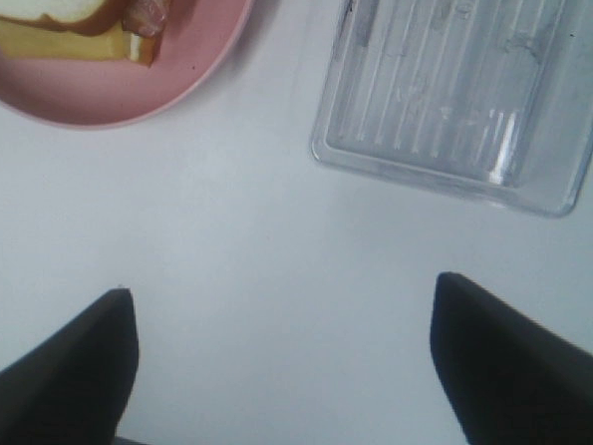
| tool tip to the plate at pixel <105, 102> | 23.0 cm |
